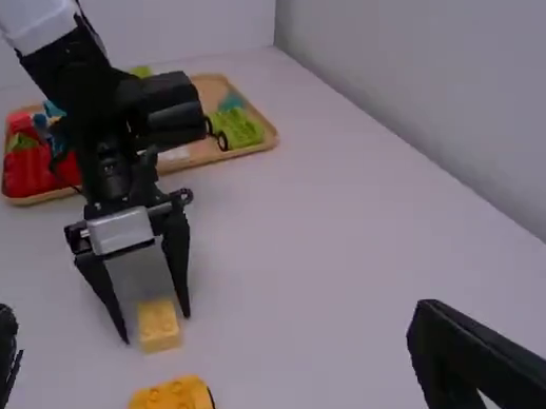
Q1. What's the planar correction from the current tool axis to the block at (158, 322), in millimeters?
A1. 46 millimeters to the left / 187 millimeters down.

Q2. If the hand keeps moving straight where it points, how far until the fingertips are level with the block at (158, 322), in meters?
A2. 0.183 meters.

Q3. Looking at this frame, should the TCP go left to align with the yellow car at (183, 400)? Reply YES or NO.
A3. YES.

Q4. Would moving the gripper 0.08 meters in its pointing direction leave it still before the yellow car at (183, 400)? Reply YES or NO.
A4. YES.

